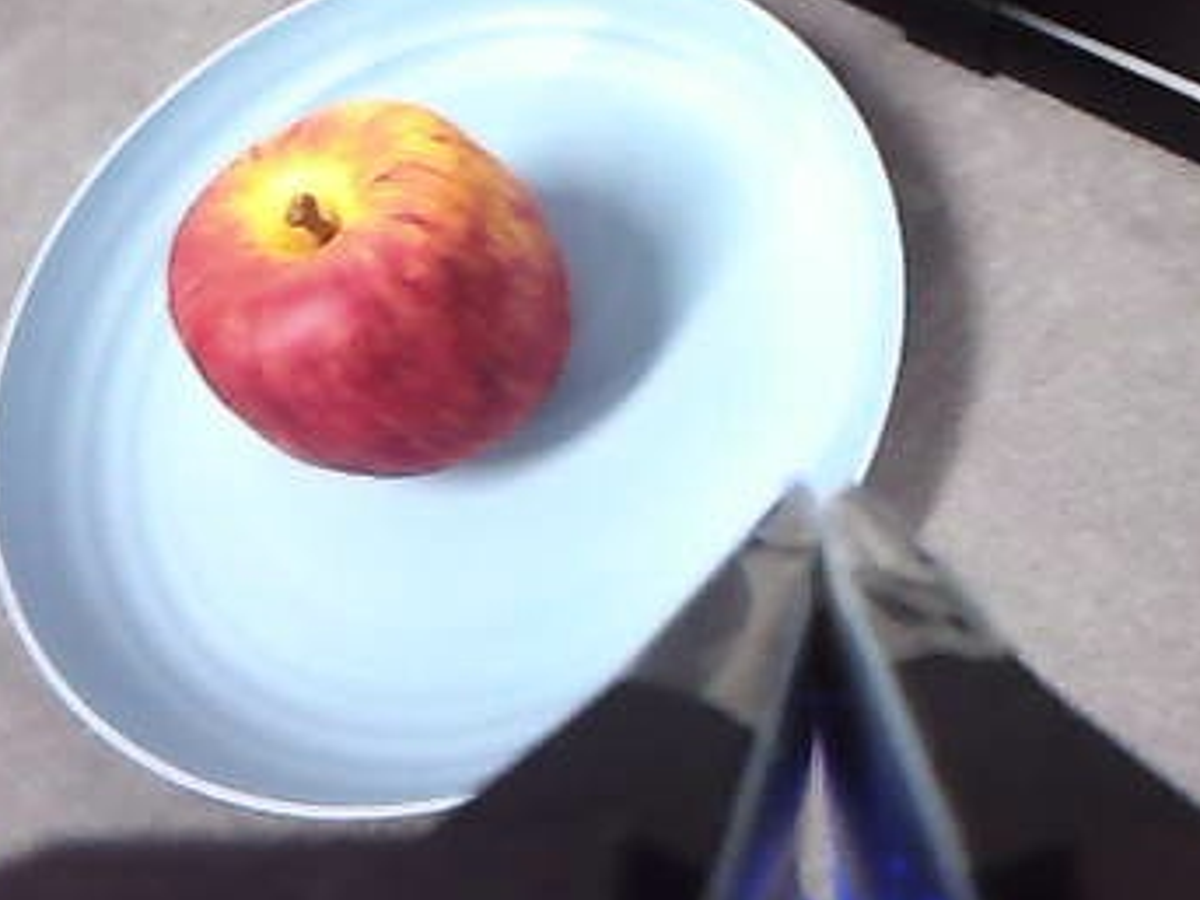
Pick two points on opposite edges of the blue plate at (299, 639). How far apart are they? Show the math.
Actual size ≈ 20.0 cm
Edge pixels: (42, 671), (802, 47)
Size in pixels = √((802 − 42)² + (671 − 47)²) = 983 px
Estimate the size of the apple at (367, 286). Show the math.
Actual size ≈ 7.3 cm
Edge pixels: (279, 135), (466, 456)
Size in pixels = √((466 − 279)² + (456 − 135)²) = 371 px
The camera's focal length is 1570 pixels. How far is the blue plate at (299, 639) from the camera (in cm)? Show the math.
Distance = focal length × actual size / size in pixels = 1570 × 20.0 / 983 = 31.9 cm
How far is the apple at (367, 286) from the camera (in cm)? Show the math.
Distance = focal length × actual size / size in pixels = 1570 × 7.3 / 371 = 30.9 cm
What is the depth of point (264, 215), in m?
0.300
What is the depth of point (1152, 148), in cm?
35.0
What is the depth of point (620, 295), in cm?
35.3
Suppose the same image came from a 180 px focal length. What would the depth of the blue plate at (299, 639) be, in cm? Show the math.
Distance = focal length × actual size / size in pixels = 180 × 20.0 / 983 = 3.7 cm
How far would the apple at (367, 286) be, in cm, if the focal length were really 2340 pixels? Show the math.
Distance = focal length × actual size / size in pixels = 2340 × 7.3 / 371 = 46.0 cm
